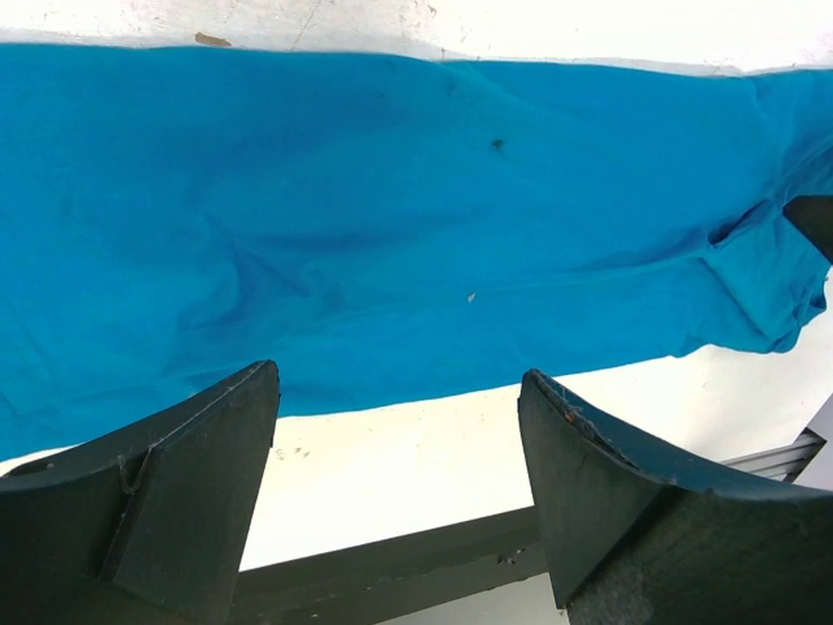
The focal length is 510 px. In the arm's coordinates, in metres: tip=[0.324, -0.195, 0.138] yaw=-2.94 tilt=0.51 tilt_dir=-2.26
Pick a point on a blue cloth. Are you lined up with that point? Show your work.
Blue cloth: at (400, 228)
Spot straight below the gripper: (307, 228)
Error right in the picture ≈ 0.046 m
Error up in the picture ≈ -0.007 m
Picture right, in the arm's axes = (cos(yaw), sin(yaw)) = (cos(-2.94), sin(-2.94)) = (-0.980, -0.200)
Picture up, in the arm's axes = (-sin(yaw), cos(yaw)) = (0.200, -0.980)
Move = error right × picture right + error up × picture up = 0.046 × (-0.980, -0.200) + (-0.007) × (0.200, -0.980) = (-0.046, -0.002) m
New position = tip + move = (0.324, -0.195) + (-0.046, -0.002) = (0.278, -0.197) m
Distance to move = √((-0.046)² + (-0.002)²) = 0.046 m
Lined up (within 0.02 m)? 0.046 ≥ 0.02, so no
